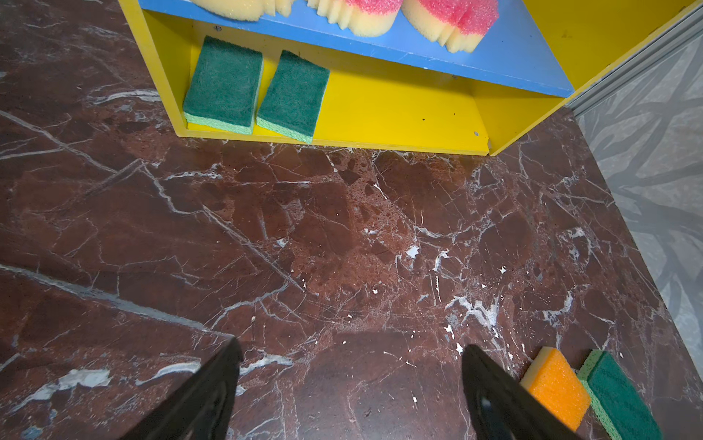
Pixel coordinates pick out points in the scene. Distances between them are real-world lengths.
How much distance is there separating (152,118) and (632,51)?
22.42 inches

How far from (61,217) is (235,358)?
0.265 m

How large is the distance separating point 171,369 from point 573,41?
0.596 metres

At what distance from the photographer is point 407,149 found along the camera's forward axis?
15.63 inches

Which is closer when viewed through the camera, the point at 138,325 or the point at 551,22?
the point at 138,325

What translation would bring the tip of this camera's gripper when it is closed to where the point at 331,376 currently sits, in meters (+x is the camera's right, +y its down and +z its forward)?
(-0.018, 0.099, 0.159)

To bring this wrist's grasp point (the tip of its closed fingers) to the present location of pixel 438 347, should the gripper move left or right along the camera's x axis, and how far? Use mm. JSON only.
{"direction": "right", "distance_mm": 109}

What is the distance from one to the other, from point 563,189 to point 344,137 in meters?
0.480

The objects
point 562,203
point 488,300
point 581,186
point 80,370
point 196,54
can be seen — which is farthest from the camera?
point 581,186

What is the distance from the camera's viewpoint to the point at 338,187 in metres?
0.335

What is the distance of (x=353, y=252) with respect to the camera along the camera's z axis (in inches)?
12.18

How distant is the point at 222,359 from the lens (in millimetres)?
84

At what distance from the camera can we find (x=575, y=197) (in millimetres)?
515

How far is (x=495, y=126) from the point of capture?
1.488 ft

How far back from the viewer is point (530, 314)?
36.7 cm

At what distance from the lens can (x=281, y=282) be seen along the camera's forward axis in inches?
10.59

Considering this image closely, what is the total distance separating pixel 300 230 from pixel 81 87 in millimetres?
281

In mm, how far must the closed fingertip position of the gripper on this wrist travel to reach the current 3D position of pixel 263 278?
194

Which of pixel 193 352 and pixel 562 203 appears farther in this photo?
pixel 562 203

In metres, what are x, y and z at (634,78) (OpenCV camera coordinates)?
(0.679, -0.313, 0.588)

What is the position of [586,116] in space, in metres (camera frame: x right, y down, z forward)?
(0.652, -0.264, 0.679)

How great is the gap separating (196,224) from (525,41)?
484mm

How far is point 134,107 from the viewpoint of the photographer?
0.283 meters

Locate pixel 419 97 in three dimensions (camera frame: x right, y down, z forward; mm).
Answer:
(123, -202, 439)

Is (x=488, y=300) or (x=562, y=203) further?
(x=562, y=203)

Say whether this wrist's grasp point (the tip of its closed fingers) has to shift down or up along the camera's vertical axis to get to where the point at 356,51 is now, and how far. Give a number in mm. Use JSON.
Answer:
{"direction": "up", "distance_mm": 198}

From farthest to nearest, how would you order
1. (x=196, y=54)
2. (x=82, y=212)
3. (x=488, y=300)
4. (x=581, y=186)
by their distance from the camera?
(x=581, y=186), (x=488, y=300), (x=196, y=54), (x=82, y=212)
